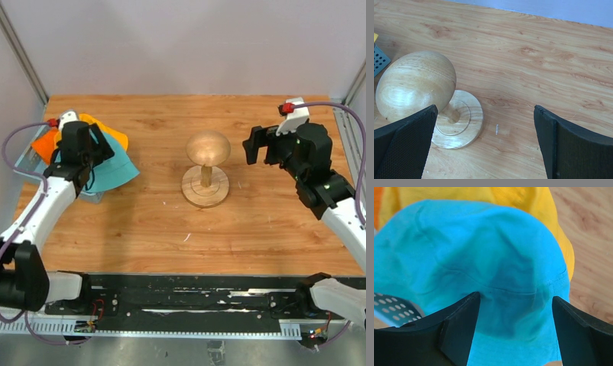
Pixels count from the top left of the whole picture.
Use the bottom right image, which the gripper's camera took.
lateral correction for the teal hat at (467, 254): left
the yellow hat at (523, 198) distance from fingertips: 97 mm
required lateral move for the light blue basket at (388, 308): left
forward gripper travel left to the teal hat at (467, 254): 22 mm
